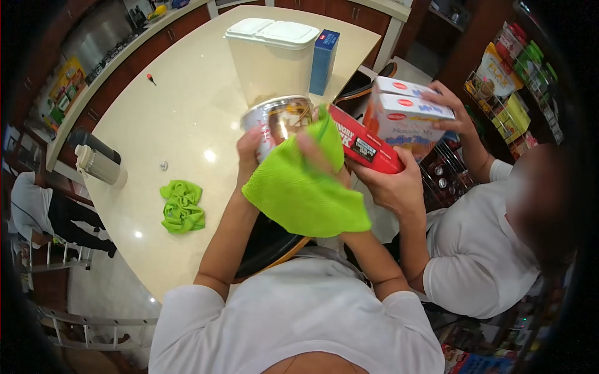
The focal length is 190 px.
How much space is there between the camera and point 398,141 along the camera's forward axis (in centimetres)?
34.6

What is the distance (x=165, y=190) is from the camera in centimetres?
43.9

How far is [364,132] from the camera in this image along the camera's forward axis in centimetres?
24.9

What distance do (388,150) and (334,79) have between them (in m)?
0.463

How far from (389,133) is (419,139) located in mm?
78

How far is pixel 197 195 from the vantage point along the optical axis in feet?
1.504

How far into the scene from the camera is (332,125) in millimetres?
203

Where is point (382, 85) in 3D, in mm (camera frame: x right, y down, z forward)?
(158, -178, 285)

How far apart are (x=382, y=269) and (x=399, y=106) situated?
0.953ft

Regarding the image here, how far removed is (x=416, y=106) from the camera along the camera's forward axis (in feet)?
0.868

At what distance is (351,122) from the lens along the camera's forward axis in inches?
9.57

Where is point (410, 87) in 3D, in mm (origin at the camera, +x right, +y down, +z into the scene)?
(219, -182, 276)

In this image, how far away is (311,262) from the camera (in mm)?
364

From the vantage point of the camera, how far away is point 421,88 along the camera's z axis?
27.3 cm

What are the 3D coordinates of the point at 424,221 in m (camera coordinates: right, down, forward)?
(0.229, 0.066, 0.275)
